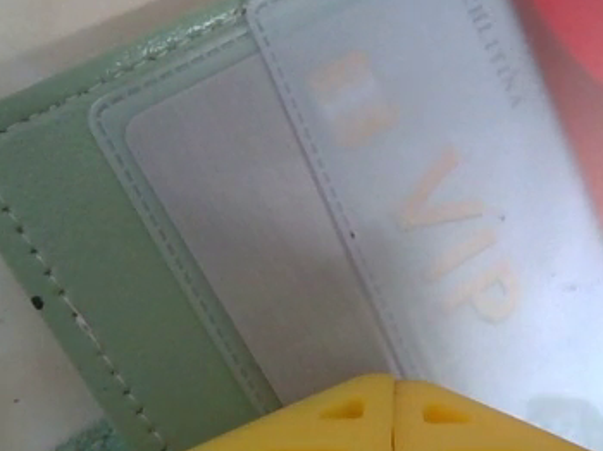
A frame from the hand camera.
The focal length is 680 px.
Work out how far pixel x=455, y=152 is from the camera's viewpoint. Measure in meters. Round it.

about 0.09 metres

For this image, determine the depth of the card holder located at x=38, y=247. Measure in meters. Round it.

about 0.09 metres

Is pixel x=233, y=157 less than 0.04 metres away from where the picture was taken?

nope

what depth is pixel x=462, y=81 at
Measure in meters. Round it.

about 0.09 metres

